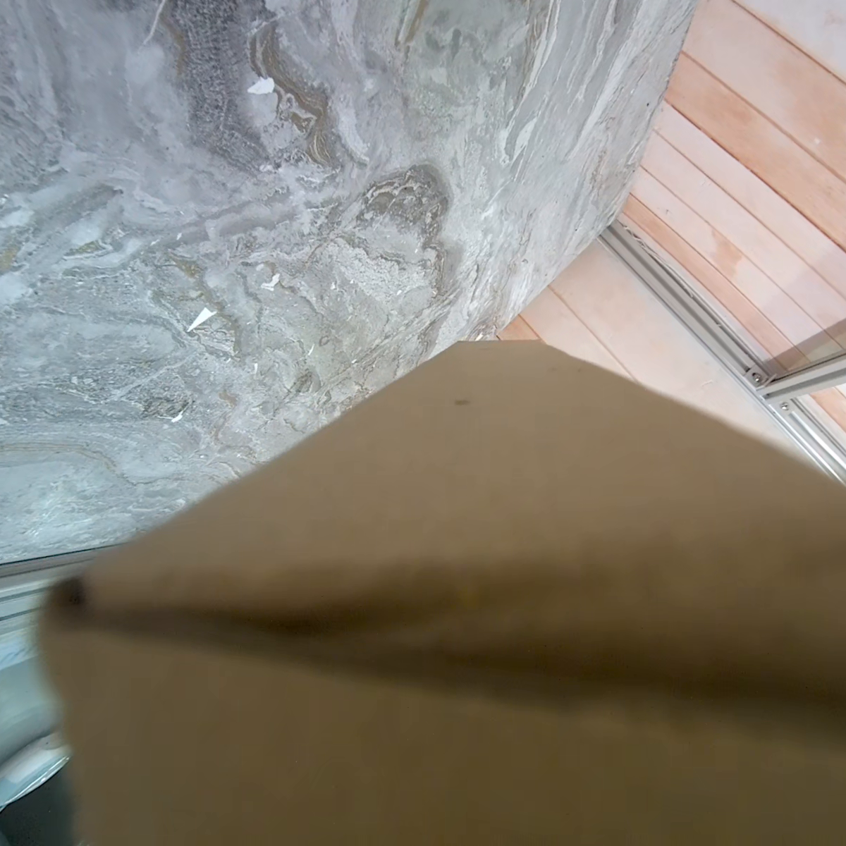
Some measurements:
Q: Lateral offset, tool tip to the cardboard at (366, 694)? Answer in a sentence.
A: The lateral move that lines the hand up with the cardboard at (366, 694) is 0.4 inches left.
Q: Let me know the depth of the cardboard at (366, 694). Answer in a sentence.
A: The cardboard at (366, 694) appears at a camera distance of 2.1 inches.
